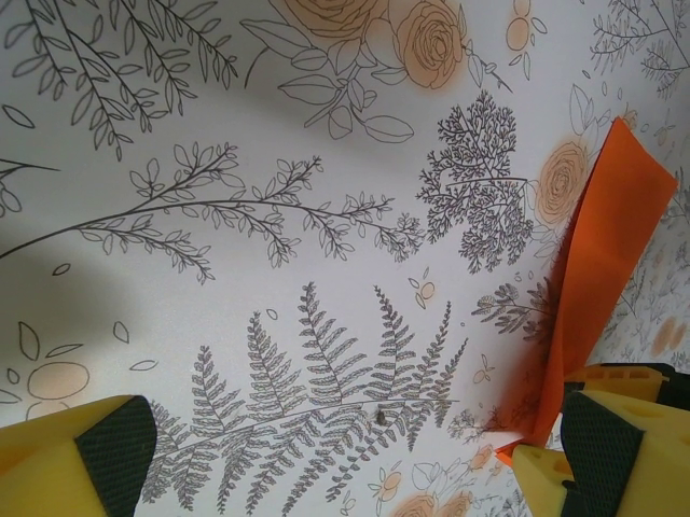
Seen from the gripper's frame, the fingertips reach the orange sheet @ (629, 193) by moving 15.9cm to the right, 0.1cm up and 16.3cm forward.
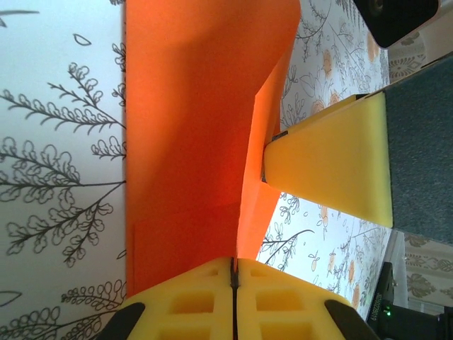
Seen from the gripper's frame, the fingertips reach the orange paper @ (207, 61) by moving 1.0cm to the left, 6.3cm up and 4.4cm forward.
